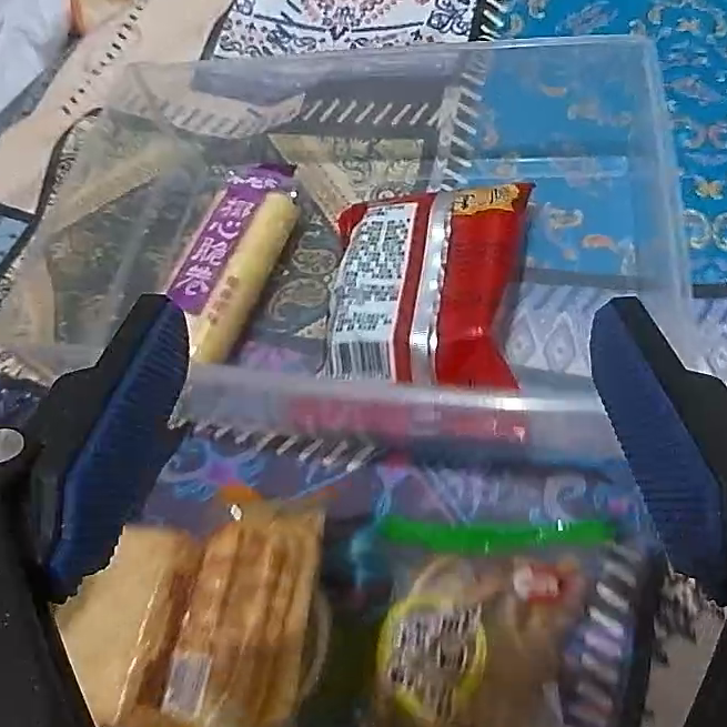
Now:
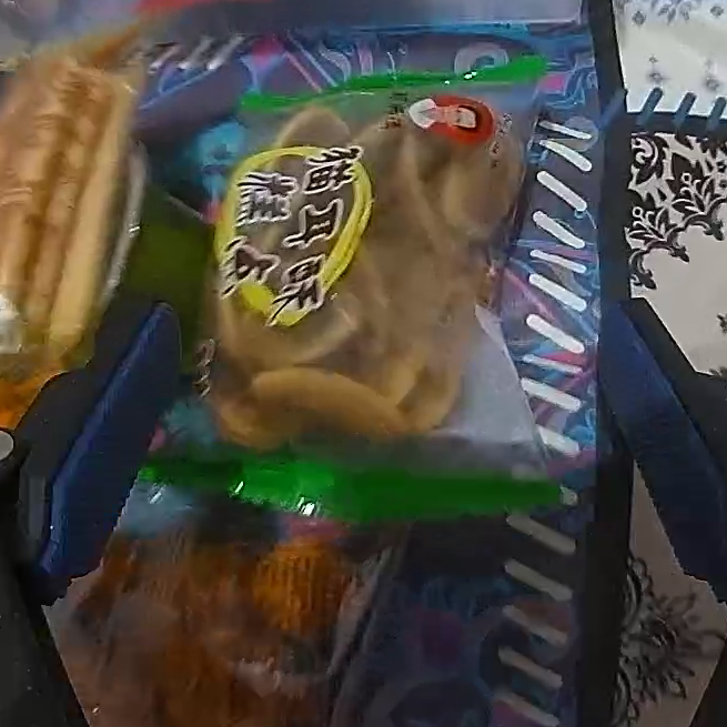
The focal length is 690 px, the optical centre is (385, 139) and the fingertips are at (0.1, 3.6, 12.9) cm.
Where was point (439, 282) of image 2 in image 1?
[522, 682]
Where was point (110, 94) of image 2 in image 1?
[301, 553]
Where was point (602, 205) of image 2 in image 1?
[639, 609]
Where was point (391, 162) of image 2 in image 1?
[497, 611]
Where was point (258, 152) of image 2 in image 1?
[405, 594]
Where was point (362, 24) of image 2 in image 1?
[474, 451]
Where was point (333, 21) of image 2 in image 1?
[451, 446]
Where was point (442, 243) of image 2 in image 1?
[527, 658]
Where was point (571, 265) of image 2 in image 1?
[612, 649]
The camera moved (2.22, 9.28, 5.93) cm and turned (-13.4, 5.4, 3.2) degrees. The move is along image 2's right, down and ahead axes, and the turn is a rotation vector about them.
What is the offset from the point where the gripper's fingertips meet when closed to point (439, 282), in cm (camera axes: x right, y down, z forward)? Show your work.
Same point in image 1: (522, 682)
Lens distortion: too large to triangulate
Depth by eye ≈ 13.4 cm
Right of the camera = (x - centre x) * depth / focal length = (439 - 385) * 13.4 / 690 = 1.0 cm
Down from the camera = (y - centre y) * depth / focal length = (282 - 139) * 13.4 / 690 = 2.8 cm
Offset = (right, down, depth) - fingertips = (1.0, 2.8, 13.4) - (0.1, 3.6, 12.9) = (0.9, -0.8, 0.5) cm
Between the fingers? maybe
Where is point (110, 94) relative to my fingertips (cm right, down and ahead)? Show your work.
Same point in image 1: (301, 553)
Lens distortion: too large to triangulate
Depth by eye ≈ 14.2 cm
Right of the camera ≈ -6.0 cm
Down from the camera ≈ -1.0 cm
Offset = (right, down, depth) - fingertips = (-6.0, -1.0, 14.2) - (0.1, 3.6, 12.9) = (-6.1, -4.6, 1.3) cm
Between the fingers? no
